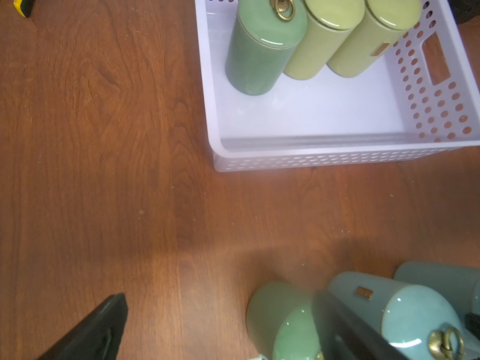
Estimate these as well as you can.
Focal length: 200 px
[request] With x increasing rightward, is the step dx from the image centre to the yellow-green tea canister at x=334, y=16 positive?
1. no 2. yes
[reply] 2. yes
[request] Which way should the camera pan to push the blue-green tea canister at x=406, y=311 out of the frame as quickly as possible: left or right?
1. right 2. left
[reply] 2. left
